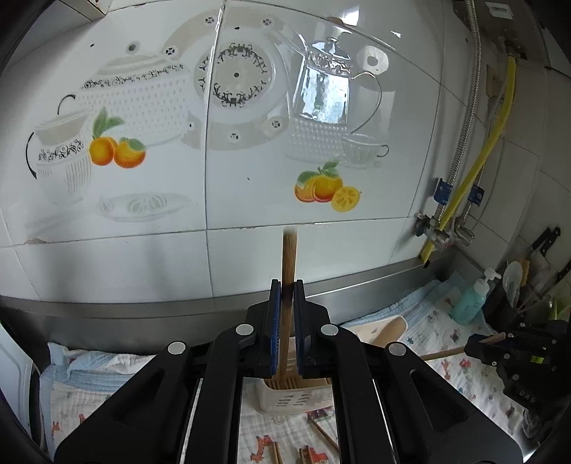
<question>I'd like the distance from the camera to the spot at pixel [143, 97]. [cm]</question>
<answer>13.8 cm or so.</answer>
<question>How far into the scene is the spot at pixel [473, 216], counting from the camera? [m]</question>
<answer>That's 0.460 m.</answer>
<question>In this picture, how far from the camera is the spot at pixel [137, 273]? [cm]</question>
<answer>Approximately 22.3 cm.</answer>
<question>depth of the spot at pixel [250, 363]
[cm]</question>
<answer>Somewhere near 6.4 cm.</answer>
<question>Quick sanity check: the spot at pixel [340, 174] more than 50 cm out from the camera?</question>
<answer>No.</answer>
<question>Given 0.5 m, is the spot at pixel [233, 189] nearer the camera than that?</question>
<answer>Yes.</answer>
